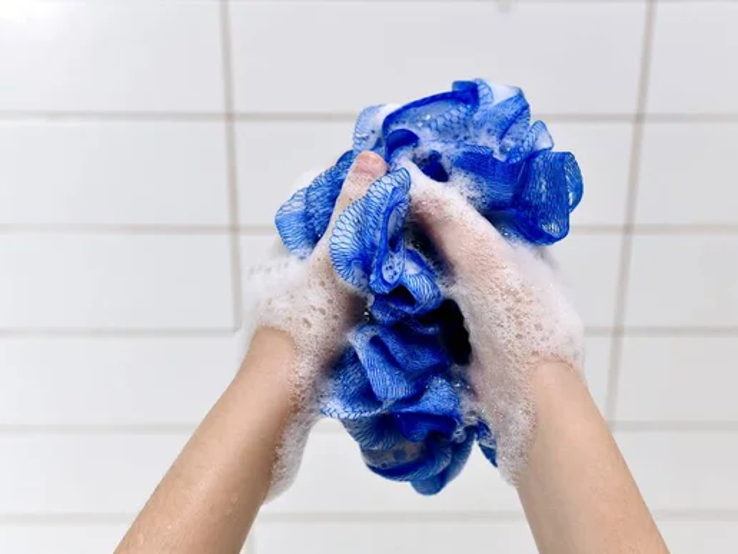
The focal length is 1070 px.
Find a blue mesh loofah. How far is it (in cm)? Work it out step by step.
Position in the image: (405, 269)
Edge pixels: (379, 473), (468, 83)
Span in pixels = sqrt((468 - 379)^2 + (473 - 83)^2) = 400 px
True span ≈ 17.0 cm
Distance from the camera = focal length * true span / span in pixels = 1070 * 17.0 / 400 = 45.5 cm
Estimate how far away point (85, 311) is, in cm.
63.0
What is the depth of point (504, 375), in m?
0.454
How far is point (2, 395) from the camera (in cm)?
64.7
